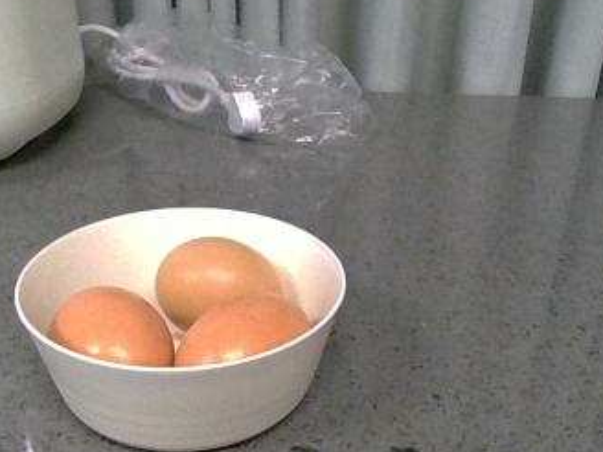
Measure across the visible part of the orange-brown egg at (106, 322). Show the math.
Real size ≈ 4.1 cm
Opposite edges: (59, 310), (171, 339)
Apparent size = sqrt((171 - 59)^2 + (339 - 310)^2) = 116 px
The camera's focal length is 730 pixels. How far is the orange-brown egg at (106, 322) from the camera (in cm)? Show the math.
Depth = focal length * real size / apparent size = 730 * 4.1 / 116 = 25.8 cm
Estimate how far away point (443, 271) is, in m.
0.376
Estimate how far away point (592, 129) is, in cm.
59.0
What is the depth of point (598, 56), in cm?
66.8
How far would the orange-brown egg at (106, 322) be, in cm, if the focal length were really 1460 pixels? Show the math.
Depth = focal length * real size / apparent size = 1460 * 4.1 / 116 = 51.6 cm
